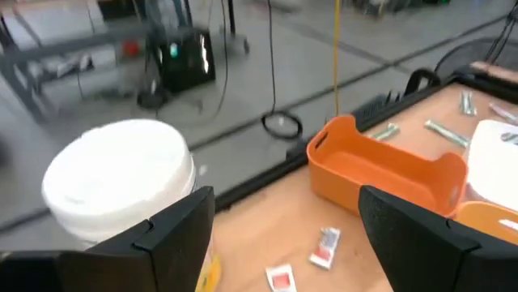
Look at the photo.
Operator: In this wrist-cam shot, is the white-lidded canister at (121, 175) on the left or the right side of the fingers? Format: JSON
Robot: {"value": "left"}
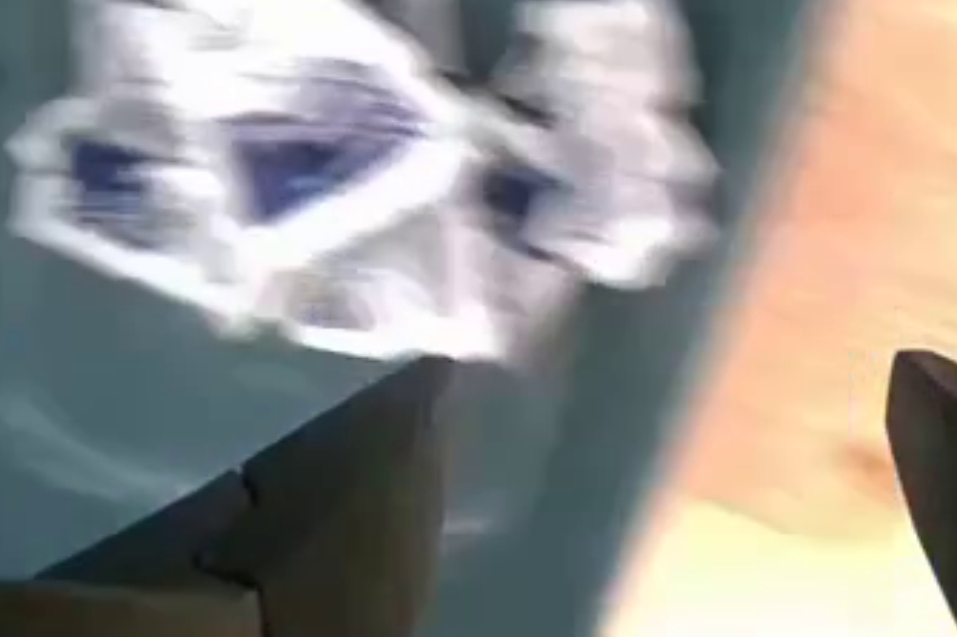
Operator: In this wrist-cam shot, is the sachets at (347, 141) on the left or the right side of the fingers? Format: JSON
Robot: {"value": "left"}
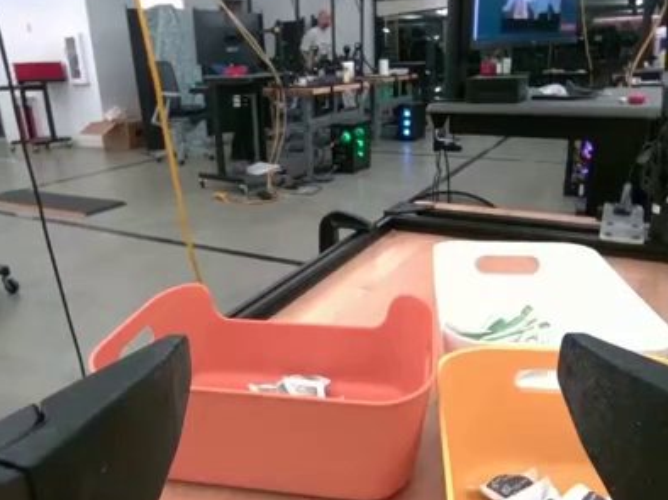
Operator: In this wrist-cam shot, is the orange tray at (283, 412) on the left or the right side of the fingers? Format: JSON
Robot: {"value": "left"}
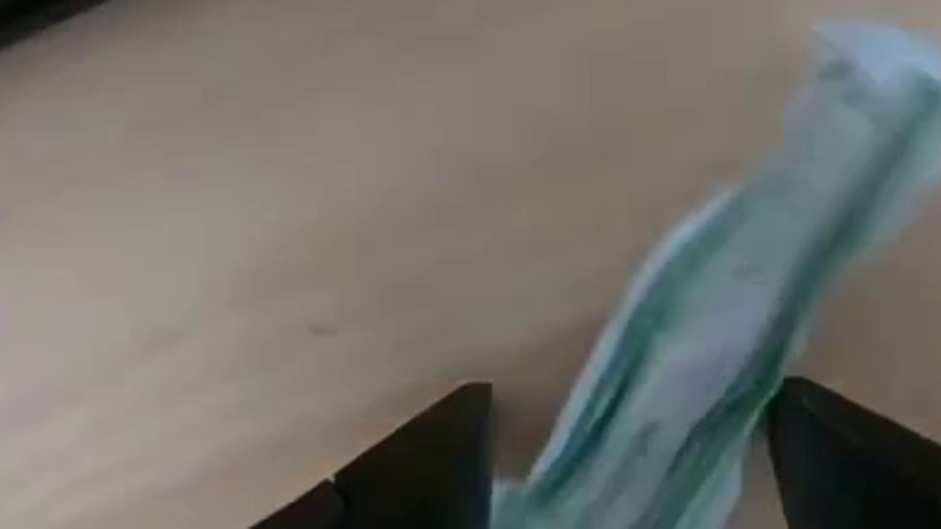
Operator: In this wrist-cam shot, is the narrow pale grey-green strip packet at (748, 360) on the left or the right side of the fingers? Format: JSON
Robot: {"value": "right"}
